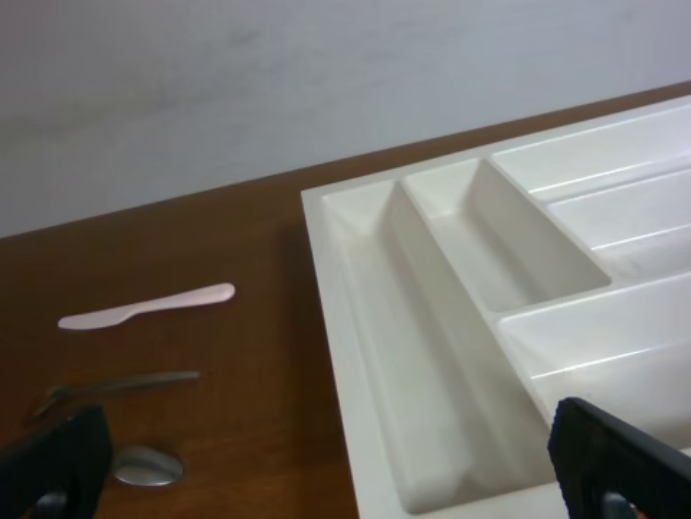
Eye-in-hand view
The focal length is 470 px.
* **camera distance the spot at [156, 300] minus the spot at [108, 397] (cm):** 9
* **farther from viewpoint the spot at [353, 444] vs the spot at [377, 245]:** spot at [377, 245]
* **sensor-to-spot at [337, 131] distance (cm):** 59
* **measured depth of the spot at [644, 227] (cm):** 37
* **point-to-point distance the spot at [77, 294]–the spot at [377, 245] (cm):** 31
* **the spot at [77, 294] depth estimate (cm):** 46
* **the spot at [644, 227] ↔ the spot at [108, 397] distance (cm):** 43
